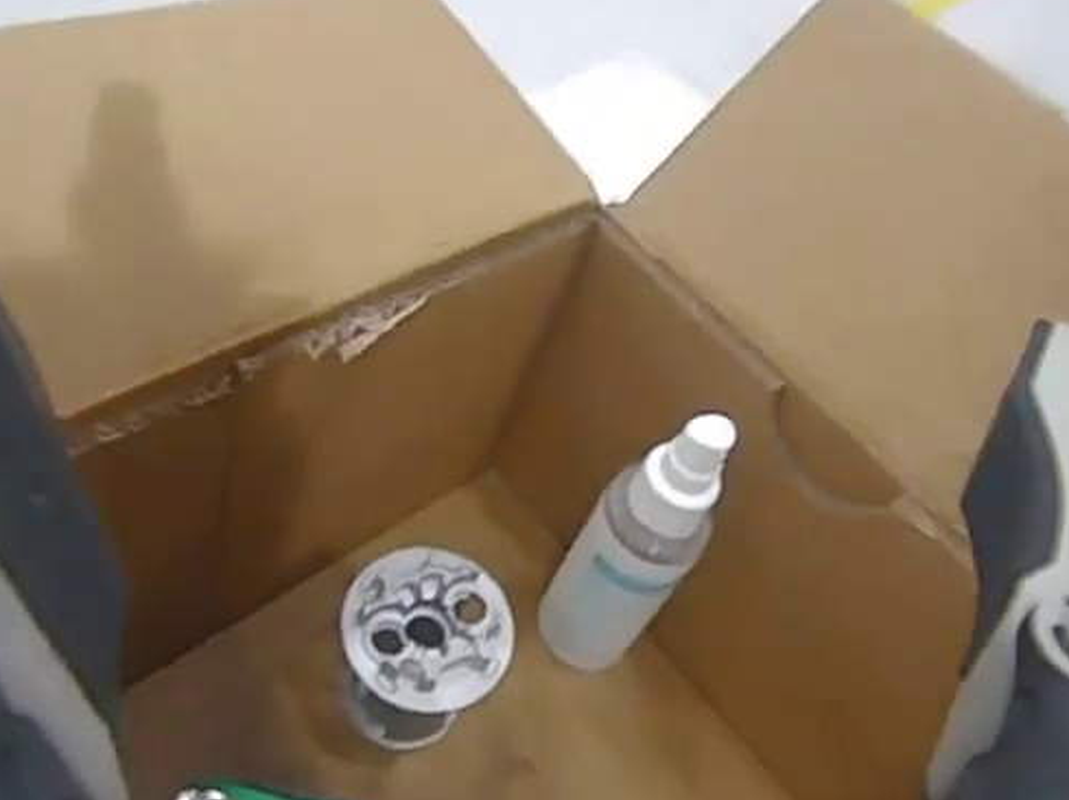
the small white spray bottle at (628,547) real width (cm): 4
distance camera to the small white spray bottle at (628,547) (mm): 353
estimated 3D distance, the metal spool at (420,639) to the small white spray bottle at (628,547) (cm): 8
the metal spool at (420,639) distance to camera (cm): 35
